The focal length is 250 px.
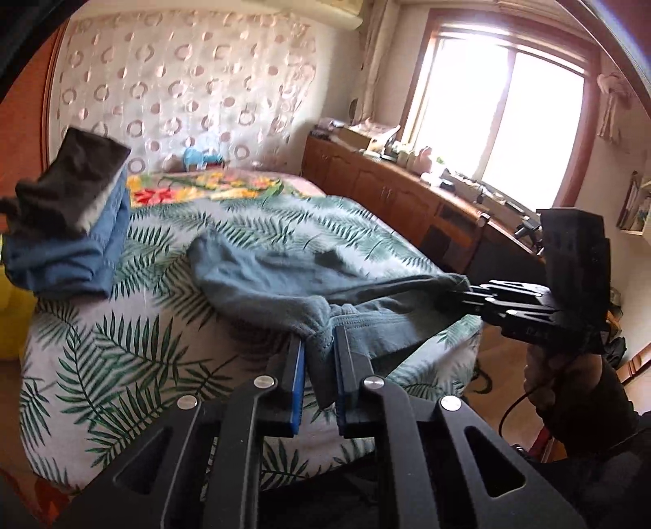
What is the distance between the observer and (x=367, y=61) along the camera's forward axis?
5.585 feet

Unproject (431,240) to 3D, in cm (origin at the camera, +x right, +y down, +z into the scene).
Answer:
(73.9, -22.4, 154.0)

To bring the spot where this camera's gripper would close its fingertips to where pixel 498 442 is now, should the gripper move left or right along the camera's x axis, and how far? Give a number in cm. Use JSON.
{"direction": "right", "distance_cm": 4.8}

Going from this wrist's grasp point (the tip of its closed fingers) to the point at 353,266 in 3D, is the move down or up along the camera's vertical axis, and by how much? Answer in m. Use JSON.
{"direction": "up", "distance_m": 0.047}

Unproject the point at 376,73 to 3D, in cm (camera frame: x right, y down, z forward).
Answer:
(53.0, -186.9, 174.3)

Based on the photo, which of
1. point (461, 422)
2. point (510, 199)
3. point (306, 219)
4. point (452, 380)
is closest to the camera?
point (461, 422)

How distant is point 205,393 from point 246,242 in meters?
0.261

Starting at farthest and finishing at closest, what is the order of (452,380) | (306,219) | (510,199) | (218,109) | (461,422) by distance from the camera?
(218,109), (510,199), (306,219), (452,380), (461,422)

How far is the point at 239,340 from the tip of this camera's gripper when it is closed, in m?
0.152

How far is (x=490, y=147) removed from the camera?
4.481ft

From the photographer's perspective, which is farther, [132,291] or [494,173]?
[494,173]

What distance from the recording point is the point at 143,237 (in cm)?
34.1

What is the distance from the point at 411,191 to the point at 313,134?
4.099 feet

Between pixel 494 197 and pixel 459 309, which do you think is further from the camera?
pixel 494 197

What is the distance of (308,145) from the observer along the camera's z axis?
2.266 metres

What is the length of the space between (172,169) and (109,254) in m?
2.000

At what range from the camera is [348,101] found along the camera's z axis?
2171 mm

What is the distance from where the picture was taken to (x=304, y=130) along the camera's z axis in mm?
2180

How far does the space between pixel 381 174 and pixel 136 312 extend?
1784 millimetres

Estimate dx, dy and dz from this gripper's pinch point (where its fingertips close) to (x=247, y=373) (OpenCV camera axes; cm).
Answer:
(-6.9, 6.2, 9.4)

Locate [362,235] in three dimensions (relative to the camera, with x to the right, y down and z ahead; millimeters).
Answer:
(92, -81, 523)

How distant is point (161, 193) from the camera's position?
1.030 m

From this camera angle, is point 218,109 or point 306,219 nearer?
point 306,219

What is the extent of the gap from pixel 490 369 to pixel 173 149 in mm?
2429

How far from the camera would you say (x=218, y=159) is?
1.870 m

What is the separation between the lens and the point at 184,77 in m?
1.308

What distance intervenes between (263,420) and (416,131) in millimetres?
2366
